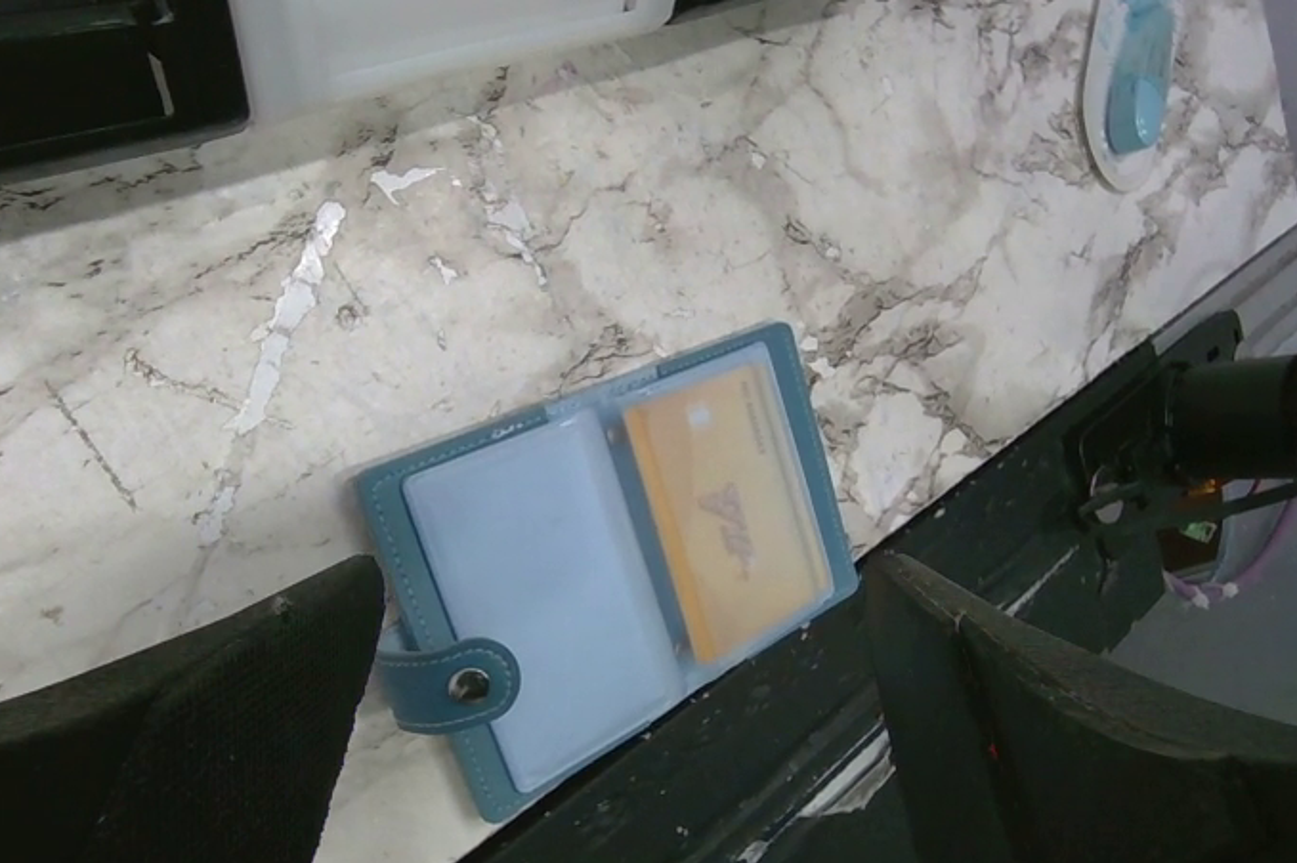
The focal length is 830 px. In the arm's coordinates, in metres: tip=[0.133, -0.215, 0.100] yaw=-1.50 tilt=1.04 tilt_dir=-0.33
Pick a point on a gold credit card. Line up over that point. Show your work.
Gold credit card: pixel (707, 434)
Going straight down, the gripper lands at: (455, 550)
Error right in the image ≈ 0.083 m
Error up in the image ≈ 0.034 m
Image right, in the arm's axes = (cos(yaw), sin(yaw)) = (cos(-1.50), sin(-1.50)) = (0.071, -0.997)
Image up, in the arm's axes = (-sin(yaw), cos(yaw)) = (0.997, 0.071)
Move = error right × image right + error up × image up = 0.083 × (0.071, -0.997) + 0.034 × (0.997, 0.071) = (0.040, -0.080) m
Goal = tip + move = (0.133, -0.215) + (0.040, -0.080) = (0.173, -0.295) m
Distance to move = √(0.040² + (-0.080)²) = 0.089 m
Lined up to begin with (within 0.02 m)? 0.089 ≥ 0.02, so no
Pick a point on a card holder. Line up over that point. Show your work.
Card holder: pixel (606, 533)
Going straight down, the gripper lands at: (455, 550)
Error right in the image ≈ 0.046 m
Error up in the image ≈ 0.004 m
Image right, in the arm's axes = (cos(yaw), sin(yaw)) = (cos(-1.50), sin(-1.50)) = (0.071, -0.997)
Image up, in the arm's axes = (-sin(yaw), cos(yaw)) = (0.997, 0.071)
Move = error right × image right + error up × image up = 0.046 × (0.071, -0.997) + 0.004 × (0.997, 0.071) = (0.007, -0.046) m
Goal = tip + move = (0.133, -0.215) + (0.007, -0.046) = (0.140, -0.261) m
Distance to move = √(0.007² + (-0.046)²) = 0.047 m
Lined up to begin with (within 0.02 m)? 0.047 ≥ 0.02, so no
